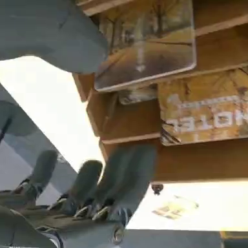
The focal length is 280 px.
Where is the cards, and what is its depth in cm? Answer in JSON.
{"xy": [210, 106], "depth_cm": 15.6}
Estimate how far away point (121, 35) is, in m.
0.155
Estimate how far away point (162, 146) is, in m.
0.196
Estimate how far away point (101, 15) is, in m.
0.168
